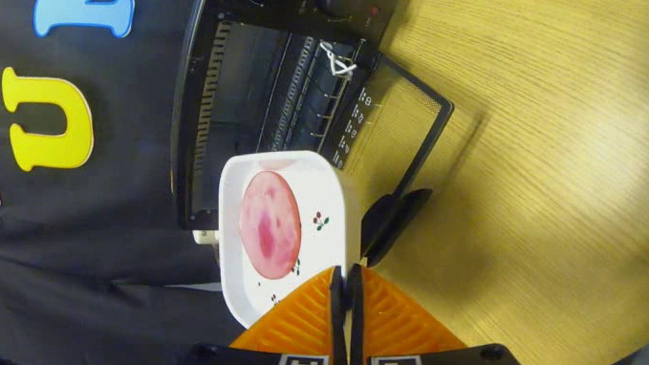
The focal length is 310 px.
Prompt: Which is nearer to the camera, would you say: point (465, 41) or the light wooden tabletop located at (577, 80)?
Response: Pretty sure it's the light wooden tabletop located at (577, 80).

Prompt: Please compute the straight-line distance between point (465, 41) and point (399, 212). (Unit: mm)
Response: About 175 mm.

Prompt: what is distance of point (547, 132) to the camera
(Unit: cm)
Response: Depth: 16.6 cm.

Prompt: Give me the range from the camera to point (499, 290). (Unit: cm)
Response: Approximately 20.1 cm.

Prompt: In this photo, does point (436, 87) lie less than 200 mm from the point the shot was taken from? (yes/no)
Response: no

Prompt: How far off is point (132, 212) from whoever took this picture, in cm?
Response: It's 84.5 cm away.

